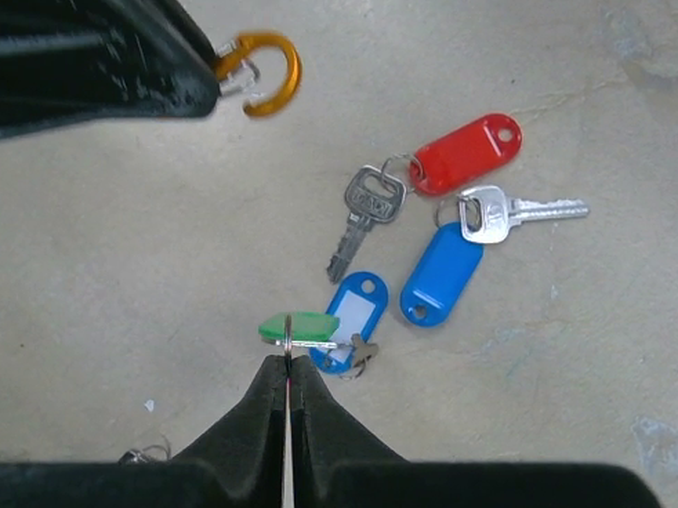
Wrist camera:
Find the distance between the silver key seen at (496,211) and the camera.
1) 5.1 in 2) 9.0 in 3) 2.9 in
2
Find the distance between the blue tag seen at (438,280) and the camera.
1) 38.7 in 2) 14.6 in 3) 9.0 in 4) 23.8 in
3
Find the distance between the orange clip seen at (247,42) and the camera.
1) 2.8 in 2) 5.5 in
2
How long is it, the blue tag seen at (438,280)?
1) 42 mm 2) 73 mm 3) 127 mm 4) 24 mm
1
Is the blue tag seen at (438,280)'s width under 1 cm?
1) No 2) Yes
1
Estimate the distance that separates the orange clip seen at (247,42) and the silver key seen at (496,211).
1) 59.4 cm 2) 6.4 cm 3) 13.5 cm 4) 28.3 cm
3
